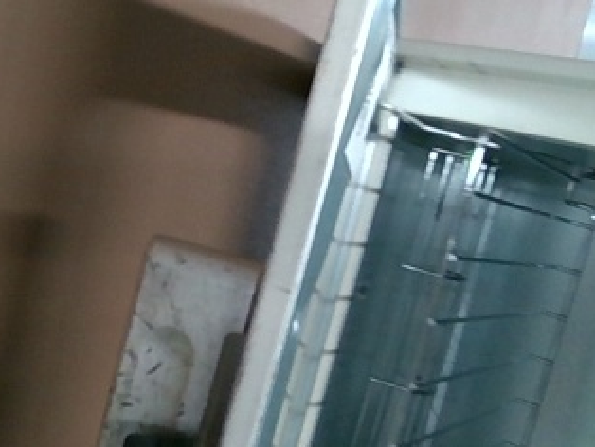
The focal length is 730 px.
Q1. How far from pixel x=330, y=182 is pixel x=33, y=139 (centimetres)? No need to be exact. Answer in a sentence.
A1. The distance is about 10 cm.

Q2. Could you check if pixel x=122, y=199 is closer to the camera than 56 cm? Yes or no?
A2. yes

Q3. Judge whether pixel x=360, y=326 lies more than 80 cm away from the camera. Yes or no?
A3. no

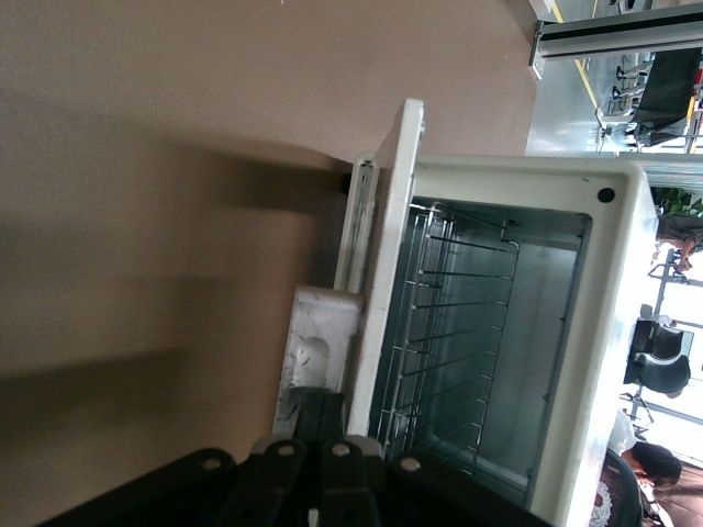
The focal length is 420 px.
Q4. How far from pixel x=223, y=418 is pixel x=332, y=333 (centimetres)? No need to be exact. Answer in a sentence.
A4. The distance is about 18 cm.

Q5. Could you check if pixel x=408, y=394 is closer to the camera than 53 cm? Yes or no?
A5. yes

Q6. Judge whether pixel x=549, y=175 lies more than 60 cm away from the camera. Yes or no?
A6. no

